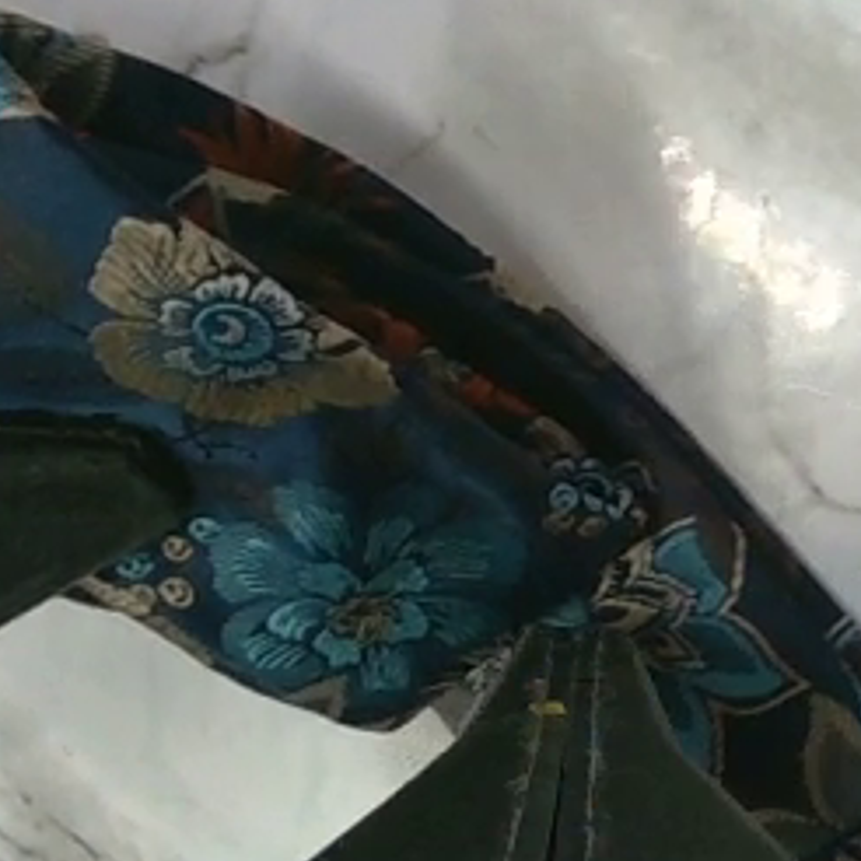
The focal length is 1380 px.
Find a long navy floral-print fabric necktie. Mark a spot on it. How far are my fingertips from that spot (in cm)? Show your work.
Where the fingertips would meet: at (579, 661), depth ≈ 14.9 cm
Long navy floral-print fabric necktie: at (61, 229), depth ≈ 10.9 cm
Forward = object depth − fingertip depth = 10.9 − 14.9 = -4.0 cm
Right of the fingertips ≈ -3.9 cm
Down from the fingertips ≈ -3.9 cm
Total distance = √(forward² + right² + down²) = √((-4.0)² + (-3.9)² + (-3.9)²) = 6.8 cm
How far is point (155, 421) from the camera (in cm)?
12.4
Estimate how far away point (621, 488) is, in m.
0.14
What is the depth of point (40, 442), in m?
0.12
